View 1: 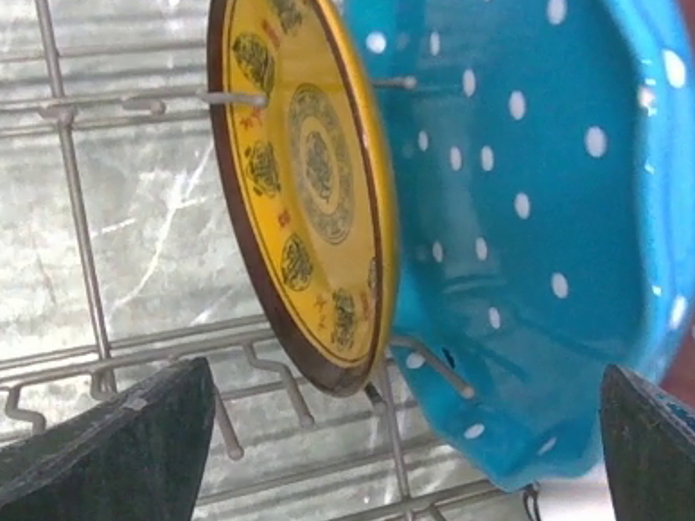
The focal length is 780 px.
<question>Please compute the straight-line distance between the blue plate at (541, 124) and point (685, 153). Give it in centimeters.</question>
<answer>6.2</answer>
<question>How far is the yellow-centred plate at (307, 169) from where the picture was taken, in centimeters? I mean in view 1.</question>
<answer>28.2</answer>
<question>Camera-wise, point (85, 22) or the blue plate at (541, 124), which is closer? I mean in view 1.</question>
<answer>blue plate at (541, 124)</answer>
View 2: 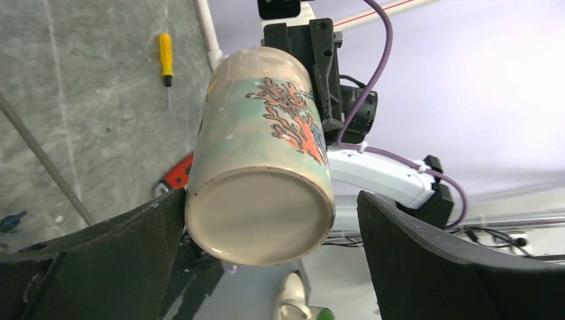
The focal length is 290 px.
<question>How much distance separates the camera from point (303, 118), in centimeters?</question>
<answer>16.2</answer>
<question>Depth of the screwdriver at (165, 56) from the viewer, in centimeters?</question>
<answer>51.2</answer>
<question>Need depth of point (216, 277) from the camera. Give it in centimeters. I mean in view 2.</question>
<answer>55.6</answer>
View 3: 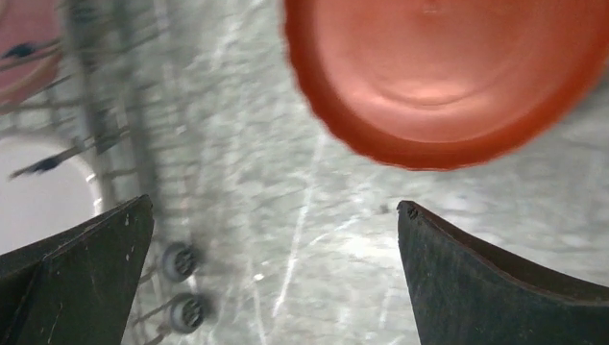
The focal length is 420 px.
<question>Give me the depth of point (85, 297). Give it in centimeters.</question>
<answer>10.0</answer>
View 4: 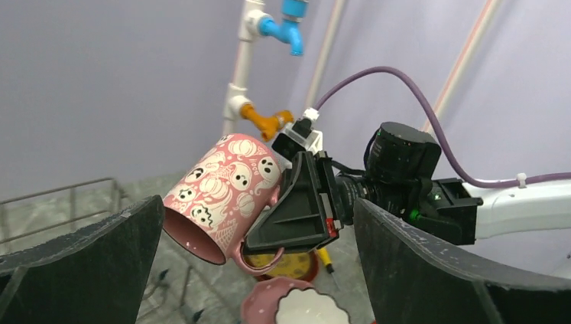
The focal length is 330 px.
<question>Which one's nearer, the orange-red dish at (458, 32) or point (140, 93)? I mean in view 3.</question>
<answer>orange-red dish at (458, 32)</answer>
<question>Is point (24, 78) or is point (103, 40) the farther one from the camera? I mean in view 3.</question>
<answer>point (103, 40)</answer>
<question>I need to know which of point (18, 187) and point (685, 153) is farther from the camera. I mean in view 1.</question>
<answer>point (18, 187)</answer>
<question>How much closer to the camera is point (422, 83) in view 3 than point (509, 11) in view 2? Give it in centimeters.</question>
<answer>35.7</answer>
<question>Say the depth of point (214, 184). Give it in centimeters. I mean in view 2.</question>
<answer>12.6</answer>
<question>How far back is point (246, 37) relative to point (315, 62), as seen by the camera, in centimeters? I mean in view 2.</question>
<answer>47.1</answer>
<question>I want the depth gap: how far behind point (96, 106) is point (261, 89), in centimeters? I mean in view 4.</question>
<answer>31.6</answer>
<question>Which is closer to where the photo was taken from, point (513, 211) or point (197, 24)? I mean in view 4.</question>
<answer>point (513, 211)</answer>
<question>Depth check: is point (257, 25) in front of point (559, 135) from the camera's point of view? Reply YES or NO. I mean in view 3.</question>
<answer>NO.</answer>
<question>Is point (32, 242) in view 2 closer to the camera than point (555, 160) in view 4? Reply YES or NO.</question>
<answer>YES.</answer>
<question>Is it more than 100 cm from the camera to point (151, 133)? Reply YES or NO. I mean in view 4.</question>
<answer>NO.</answer>
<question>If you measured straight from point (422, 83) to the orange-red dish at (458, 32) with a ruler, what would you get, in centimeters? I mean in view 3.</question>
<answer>3.2</answer>
